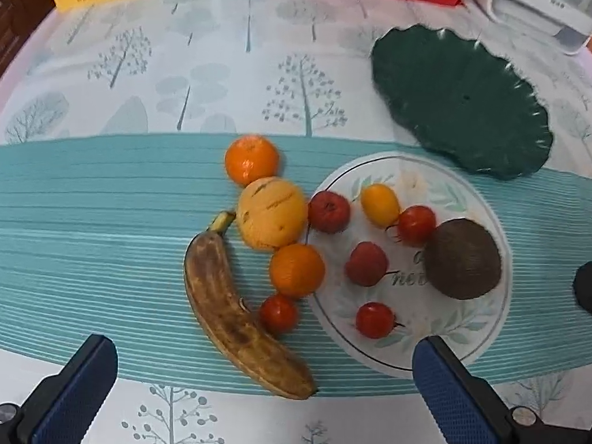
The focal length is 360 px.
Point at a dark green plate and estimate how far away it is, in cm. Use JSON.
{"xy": [469, 109], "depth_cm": 33.4}
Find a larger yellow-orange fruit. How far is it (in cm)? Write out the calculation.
Position in the image: (270, 205)
Endpoints: (271, 177), (271, 249)
Size in the image = 249 - 177 = 72 px
True size ≈ 5.1 cm
Distance from the camera = focal length * true size / size in the image = 360 * 5.1 / 72 = 25.5 cm
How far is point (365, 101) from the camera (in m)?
0.344
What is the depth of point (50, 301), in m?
0.264
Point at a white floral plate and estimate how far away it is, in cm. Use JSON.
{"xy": [469, 325], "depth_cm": 24.9}
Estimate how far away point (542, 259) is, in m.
0.269
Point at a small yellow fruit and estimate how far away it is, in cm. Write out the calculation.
Position in the image: (379, 203)
Endpoints: (371, 184), (389, 225)
Size in the image = sqrt((389 - 371)^2 + (225 - 184)^2) = 45 px
True size ≈ 3.6 cm
Distance from the camera = focal length * true size / size in the image = 360 * 3.6 / 45 = 28.8 cm
